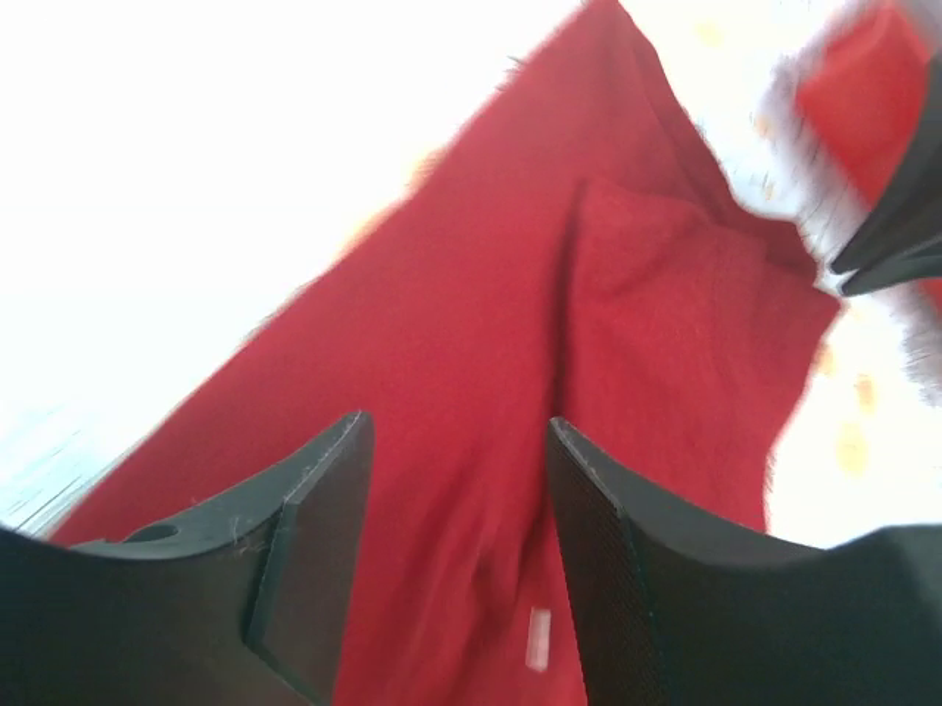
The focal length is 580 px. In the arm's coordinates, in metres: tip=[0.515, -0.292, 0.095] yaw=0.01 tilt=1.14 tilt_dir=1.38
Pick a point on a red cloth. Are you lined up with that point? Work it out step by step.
Red cloth: pixel (574, 271)
Going straight down, the gripper lands at: (372, 446)
Gap right in the picture ≈ 0.089 m
Gap up in the picture ≈ 0.082 m
Picture right, in the arm's axes = (cos(yaw), sin(yaw)) = (cos(0.01), sin(0.01)) = (1.000, 0.010)
Picture up, in the arm's axes = (-sin(yaw), cos(yaw)) = (-0.010, 1.000)
Move = gap right * picture right + gap up * picture up = 0.089 * (1.000, 0.010) + 0.082 * (-0.010, 1.000) = (0.088, 0.083) m
New position = tip + move = (0.515, -0.292) + (0.088, 0.083) = (0.603, -0.209) m
Length of the move = sqrt(0.088^2 + 0.083^2) = 0.121 m
Lined up (within 0.02 m)? 0.121 >= 0.02, so no
